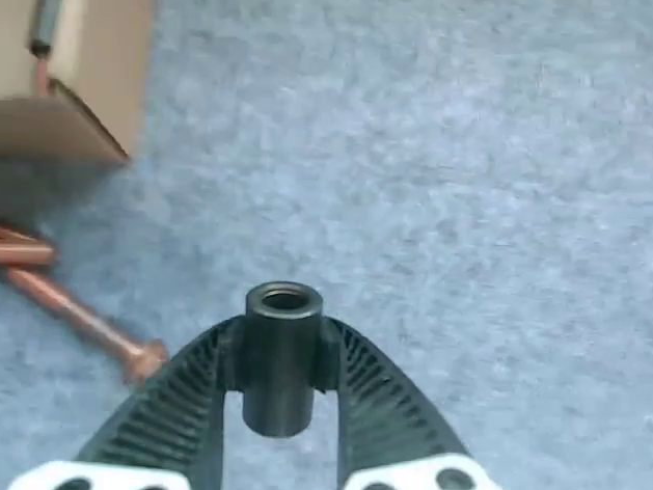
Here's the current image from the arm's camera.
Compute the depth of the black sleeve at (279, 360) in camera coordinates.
About 0.112 m
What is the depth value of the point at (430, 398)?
About 0.201 m
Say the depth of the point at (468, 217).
About 0.215 m
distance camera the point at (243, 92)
About 0.212 m
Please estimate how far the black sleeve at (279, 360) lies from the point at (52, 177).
About 0.144 m
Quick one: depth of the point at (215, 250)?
About 0.199 m
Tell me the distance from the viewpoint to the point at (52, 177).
About 0.196 m
